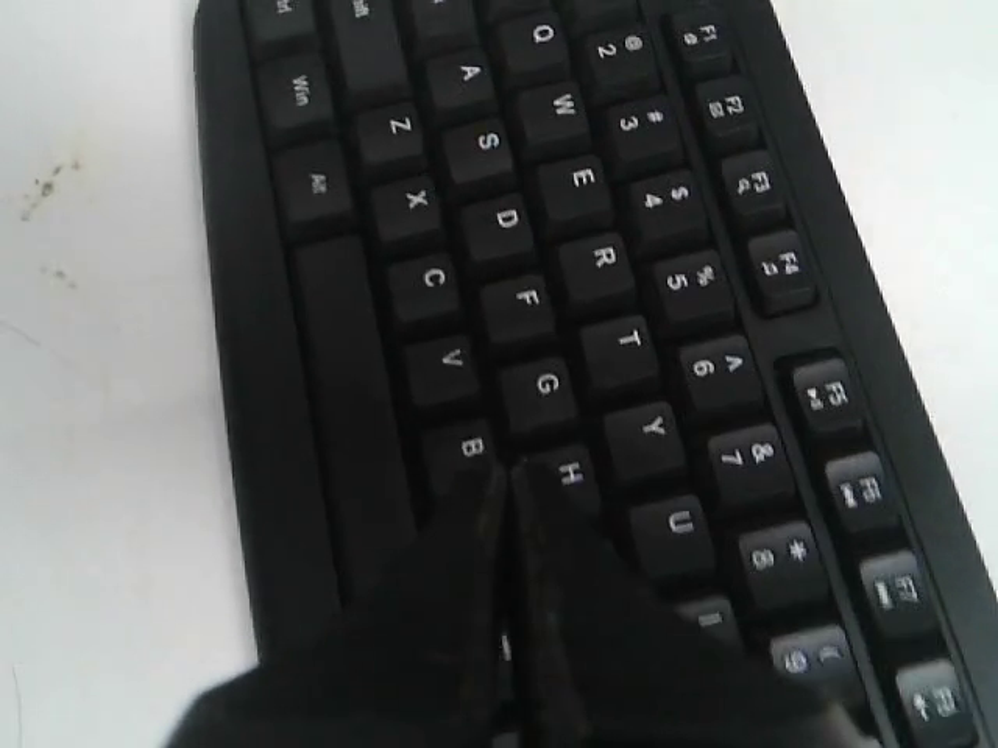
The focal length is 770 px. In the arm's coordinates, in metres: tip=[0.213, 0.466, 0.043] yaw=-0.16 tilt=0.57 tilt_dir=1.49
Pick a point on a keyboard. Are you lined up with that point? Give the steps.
Keyboard: pixel (515, 234)
Spot straight below the gripper: (510, 546)
Gap right in the picture ≈ 0.000 m
Gap up in the picture ≈ 0.067 m
Picture right, in the arm's axes = (cos(yaw), sin(yaw)) = (cos(-0.16), sin(-0.16)) = (0.987, -0.159)
Picture up, in the arm's axes = (-sin(yaw), cos(yaw)) = (0.159, 0.987)
Move = gap right * picture right + gap up * picture up = 0.000 * (0.987, -0.159) + 0.067 * (0.159, 0.987) = (0.011, 0.066) m
New position = tip + move = (0.213, 0.466) + (0.011, 0.066) = (0.224, 0.532) m
Distance to move = sqrt(0.011^2 + 0.066^2) = 0.067 m
Lined up (within 0.02 m)? 0.067 >= 0.02, so no
